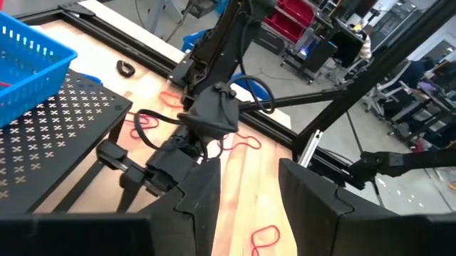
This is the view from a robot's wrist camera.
<question>How close are the fingertips to the blue basket near (35, 57), distance-wise, in m?</question>
<answer>0.289 m.</answer>
